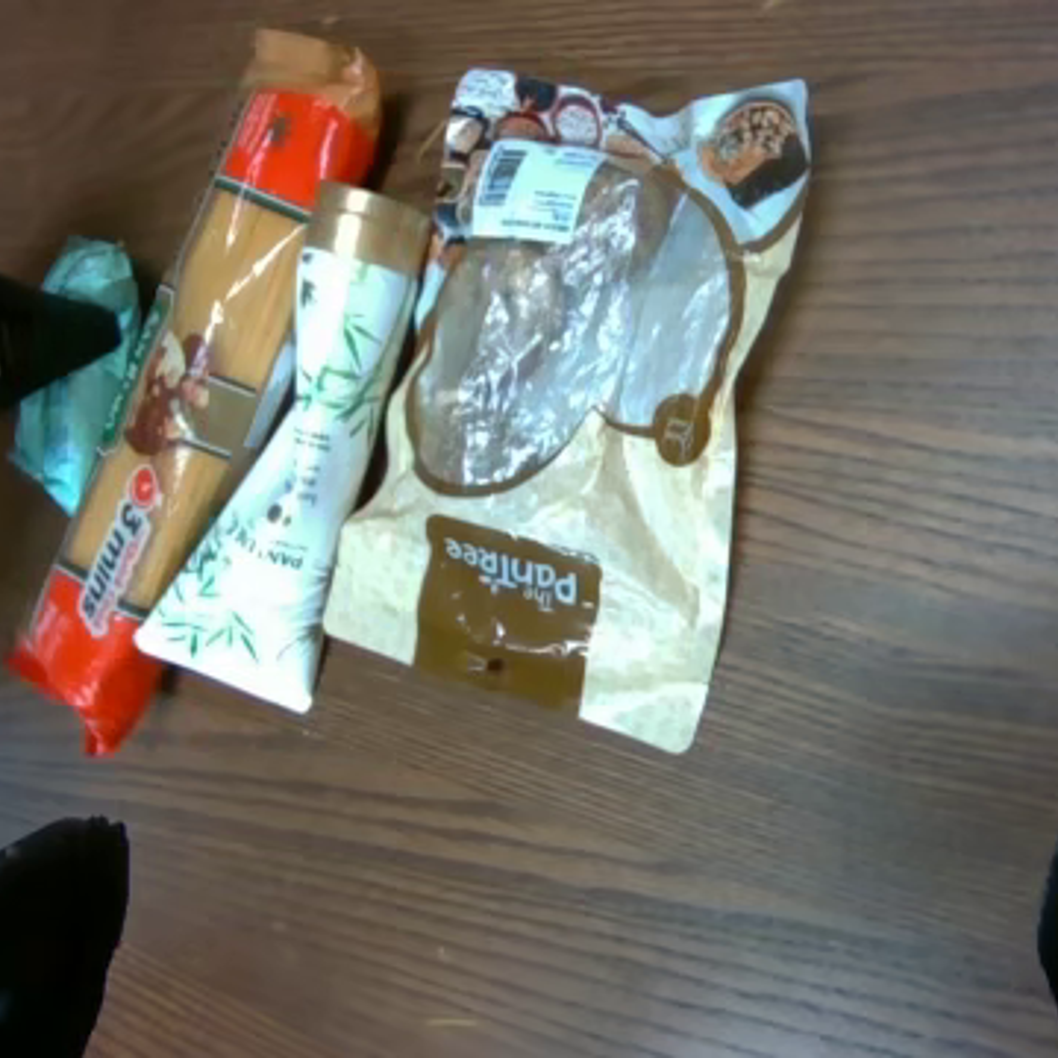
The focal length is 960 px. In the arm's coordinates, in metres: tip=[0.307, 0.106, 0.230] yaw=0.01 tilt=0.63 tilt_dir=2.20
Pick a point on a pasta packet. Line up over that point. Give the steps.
Pasta packet: pixel (536, 542)
Going straight down, the gripper lands at: (862, 677)
Error right in the image ≈ -0.111 m
Error up in the image ≈ 0.046 m
Image right, in the arm's axes = (cos(yaw), sin(yaw)) = (cos(0.01), sin(0.01)) = (1.000, 0.010)
Image up, in the arm's axes = (-sin(yaw), cos(yaw)) = (-0.010, 1.000)
Move = error right · image right + error up · image up = -0.111 · (1.000, 0.010) + 0.046 · (-0.010, 1.000) = (-0.111, 0.045) m
Goal = tip + move = (0.307, 0.106) + (-0.111, 0.045) = (0.196, 0.151) m
Length of the move = √((-0.111)² + 0.045²) = 0.120 m
Already lined up (within 0.02 m)? 0.120 ≥ 0.02, so no
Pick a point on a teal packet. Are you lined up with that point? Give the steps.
Teal packet: pixel (66, 412)
Going straight down, the gripper lands at: (862, 677)
Error right in the image ≈ -0.350 m
Error up in the image ≈ 0.110 m
Image right, in the arm's axes = (cos(yaw), sin(yaw)) = (cos(0.01), sin(0.01)) = (1.000, 0.010)
Image up, in the arm's axes = (-sin(yaw), cos(yaw)) = (-0.010, 1.000)
Move = error right · image right + error up · image up = -0.350 · (1.000, 0.010) + 0.110 · (-0.010, 1.000) = (-0.351, 0.106) m
Goal = tip + move = (0.307, 0.106) + (-0.351, 0.106) = (-0.044, 0.212) m
Length of the move = √((-0.351)² + 0.106²) = 0.367 m
Lined up (within 0.02 m)? 0.367 ≥ 0.02, so no
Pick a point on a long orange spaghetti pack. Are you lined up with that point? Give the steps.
Long orange spaghetti pack: pixel (189, 424)
Going straight down, the gripper lands at: (862, 677)
Error right in the image ≈ -0.236 m
Error up in the image ≈ 0.090 m
Image right, in the arm's axes = (cos(yaw), sin(yaw)) = (cos(0.01), sin(0.01)) = (1.000, 0.010)
Image up, in the arm's axes = (-sin(yaw), cos(yaw)) = (-0.010, 1.000)
Move = error right · image right + error up · image up = -0.236 · (1.000, 0.010) + 0.090 · (-0.010, 1.000) = (-0.237, 0.088) m
Goal = tip + move = (0.307, 0.106) + (-0.237, 0.088) = (0.070, 0.194) m
Length of the move = √((-0.237)² + 0.088²) = 0.253 m
Lined up (within 0.02 m)? 0.253 ≥ 0.02, so no
